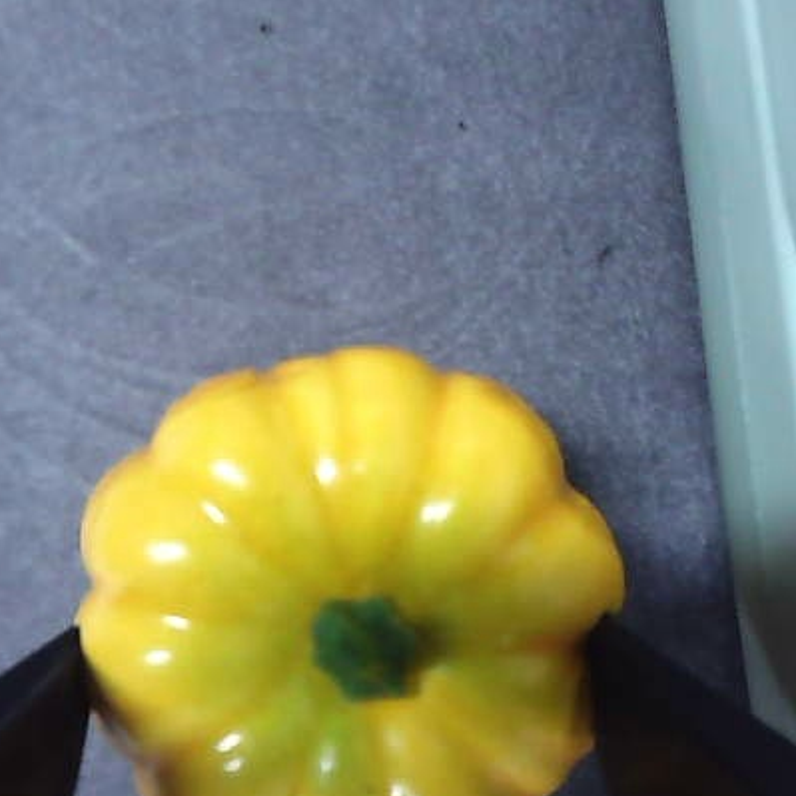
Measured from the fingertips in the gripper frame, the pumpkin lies 0.1 cm to the right, 1.3 cm up and 1.0 cm back.
